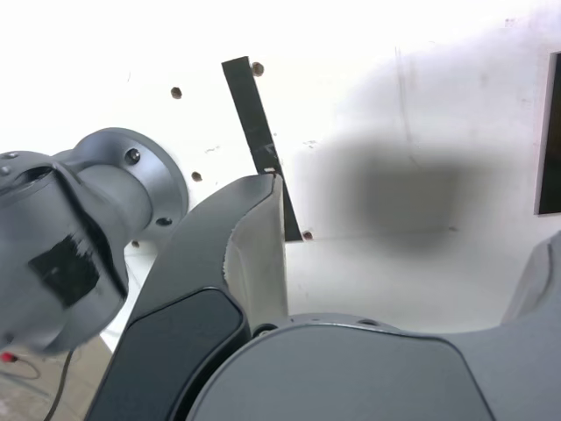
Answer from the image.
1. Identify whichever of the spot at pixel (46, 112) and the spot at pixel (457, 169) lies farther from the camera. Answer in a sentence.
It's the spot at pixel (46, 112).
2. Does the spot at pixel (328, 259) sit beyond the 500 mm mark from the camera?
nope
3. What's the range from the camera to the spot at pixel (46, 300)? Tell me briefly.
About 194 mm.
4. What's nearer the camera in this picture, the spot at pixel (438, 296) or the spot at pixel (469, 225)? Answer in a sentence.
It's the spot at pixel (469, 225).
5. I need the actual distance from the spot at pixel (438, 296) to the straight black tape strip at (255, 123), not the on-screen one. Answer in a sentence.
They're about 210 mm apart.
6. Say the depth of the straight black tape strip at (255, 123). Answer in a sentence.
I'd estimate 248 mm.
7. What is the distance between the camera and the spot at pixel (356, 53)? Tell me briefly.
Roughly 210 mm from the viewpoint.
